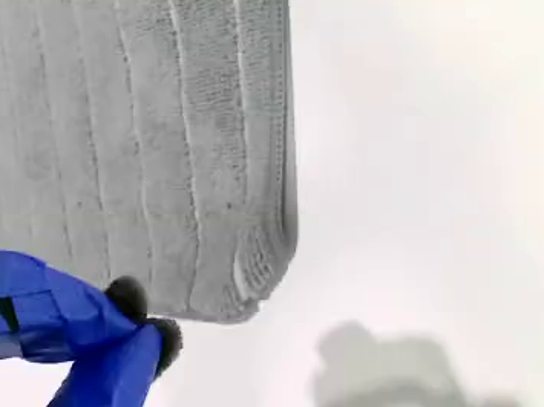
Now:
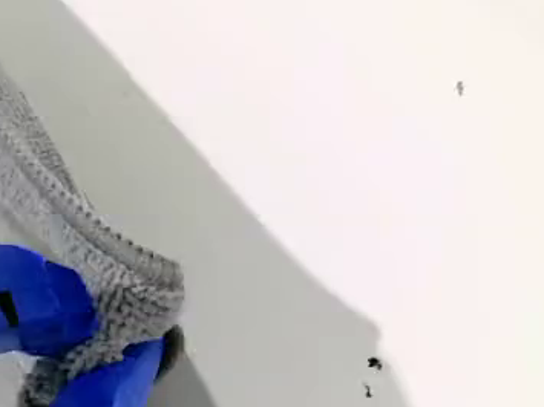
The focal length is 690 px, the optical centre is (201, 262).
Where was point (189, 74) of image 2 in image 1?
out of view
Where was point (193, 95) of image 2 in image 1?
out of view
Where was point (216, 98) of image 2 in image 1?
out of view
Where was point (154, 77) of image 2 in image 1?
out of view
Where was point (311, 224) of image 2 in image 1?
out of view
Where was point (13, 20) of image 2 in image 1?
out of view
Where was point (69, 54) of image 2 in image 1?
out of view
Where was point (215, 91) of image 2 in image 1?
out of view
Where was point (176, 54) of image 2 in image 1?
out of view
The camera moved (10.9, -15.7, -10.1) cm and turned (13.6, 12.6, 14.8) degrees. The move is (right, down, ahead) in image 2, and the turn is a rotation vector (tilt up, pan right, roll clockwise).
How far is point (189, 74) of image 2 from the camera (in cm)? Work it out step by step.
In image 1: out of view, so can't triangulate
Depth ≈ 19.0 cm
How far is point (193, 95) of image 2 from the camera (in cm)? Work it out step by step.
In image 1: out of view, so can't triangulate
Depth ≈ 19.0 cm
